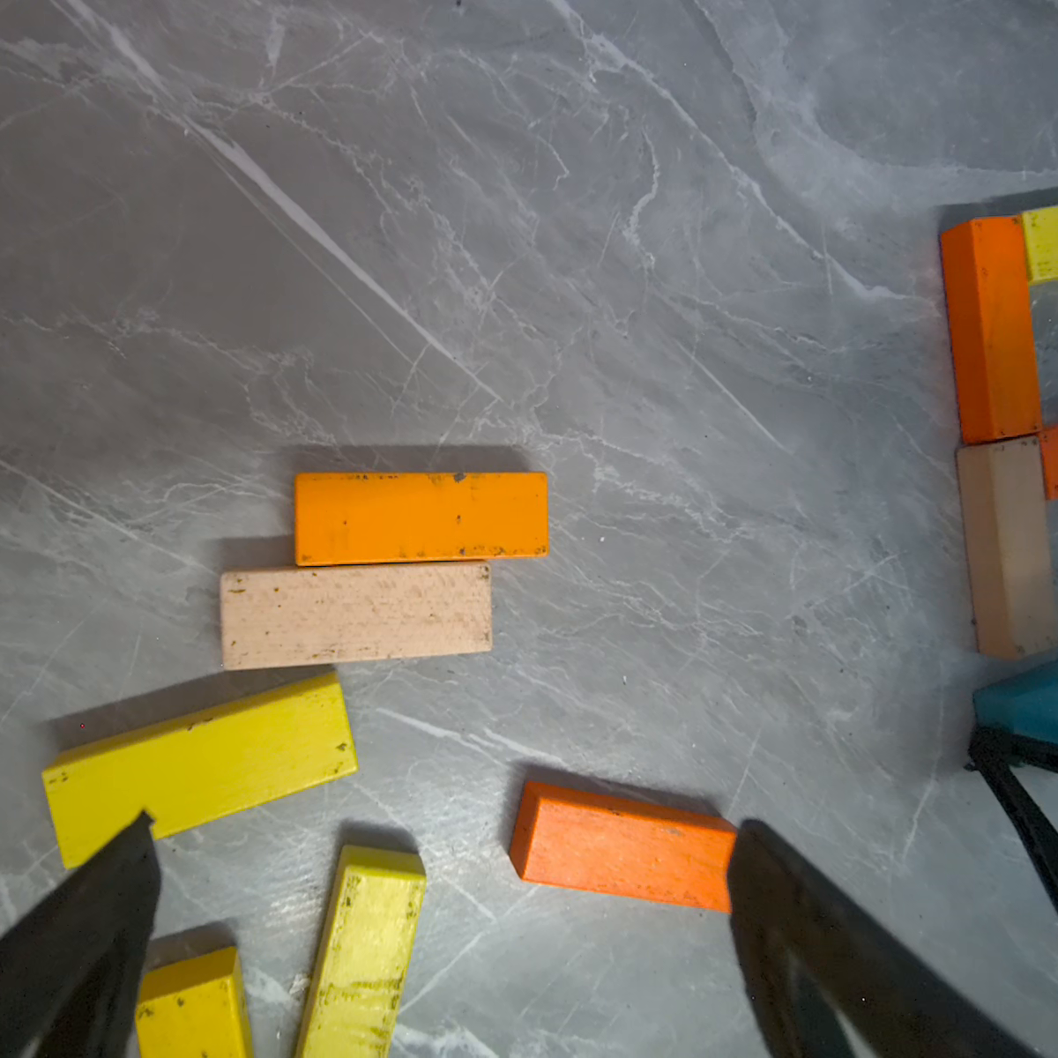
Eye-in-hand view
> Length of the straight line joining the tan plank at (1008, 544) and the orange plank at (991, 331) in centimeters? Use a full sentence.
Going straight from the tan plank at (1008, 544) to the orange plank at (991, 331) covers 8.7 centimeters.
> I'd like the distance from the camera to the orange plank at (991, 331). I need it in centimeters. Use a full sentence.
Along the camera's viewing axis, the orange plank at (991, 331) is 25.6 centimeters out.
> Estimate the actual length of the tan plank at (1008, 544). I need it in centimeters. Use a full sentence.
The real-world length of the tan plank at (1008, 544) comes to approximately 9.0 centimeters.
